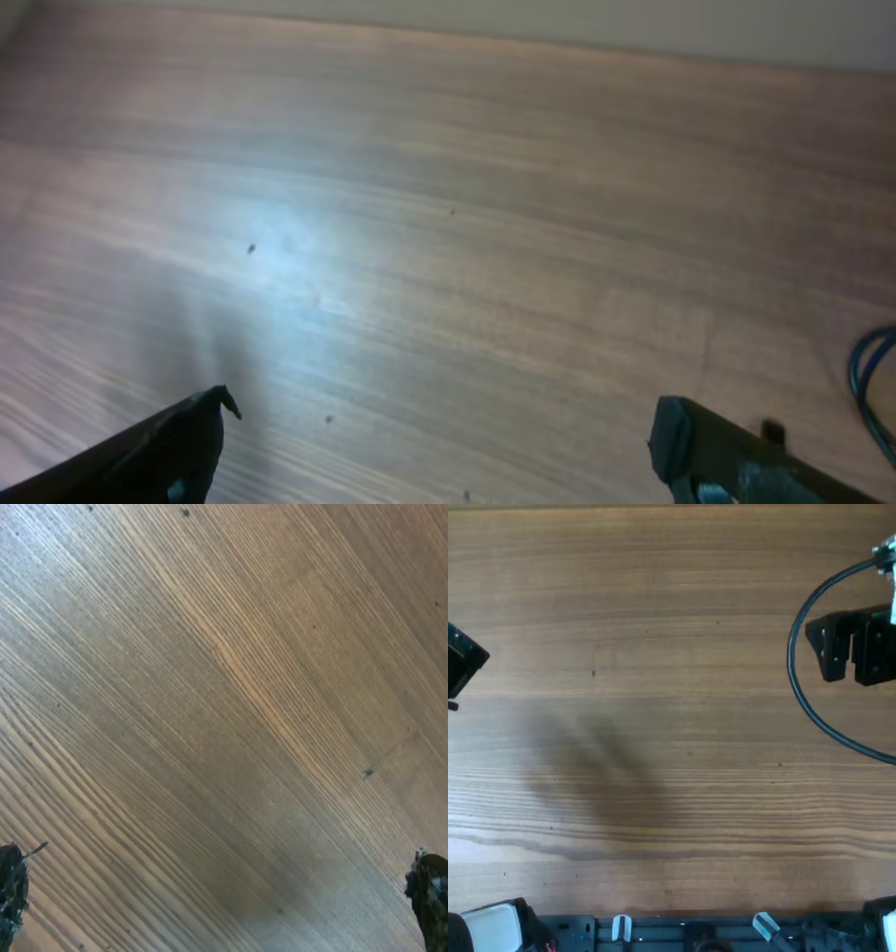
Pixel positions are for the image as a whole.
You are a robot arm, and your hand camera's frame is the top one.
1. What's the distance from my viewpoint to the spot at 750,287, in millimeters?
The camera is 413 millimeters from the spot at 750,287.
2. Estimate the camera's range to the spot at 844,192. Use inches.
16.8 inches from the camera.
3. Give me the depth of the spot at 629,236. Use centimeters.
The depth is 45.0 centimeters.
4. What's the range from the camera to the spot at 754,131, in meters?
The camera is 0.464 meters from the spot at 754,131.
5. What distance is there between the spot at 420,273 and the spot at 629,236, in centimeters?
21.3 centimeters
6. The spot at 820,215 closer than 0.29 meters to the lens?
no
